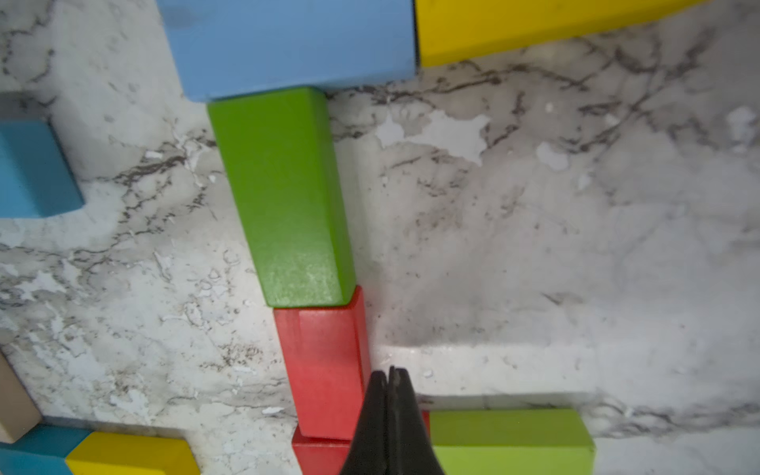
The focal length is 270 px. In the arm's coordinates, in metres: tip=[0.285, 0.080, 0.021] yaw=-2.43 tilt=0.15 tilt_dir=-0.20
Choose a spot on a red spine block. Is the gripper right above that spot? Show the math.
Red spine block: at (325, 362)
Going straight down, the gripper lands at: (387, 352)
Offset right in the picture ≈ -0.022 m
Offset up in the picture ≈ 0.007 m (measured in the arm's xy plane; from this camera angle, the point appears below the landing spot)
Picture right, in the arm's axes = (cos(yaw), sin(yaw)) = (cos(-2.43), sin(-2.43)) = (-0.757, -0.653)
Picture up, in the arm's axes = (-sin(yaw), cos(yaw)) = (0.653, -0.757)
Move = offset right · picture right + offset up · picture up = -0.022 · (-0.757, -0.653) + 0.007 · (0.653, -0.757) = (0.021, 0.009) m
Target = tip + move = (0.285, 0.080) + (0.021, 0.009) = (0.306, 0.089) m
Distance to move = √(0.021² + 0.009²) = 0.023 m
Lined up (within 0.02 m)? 0.023 ≥ 0.02, so no
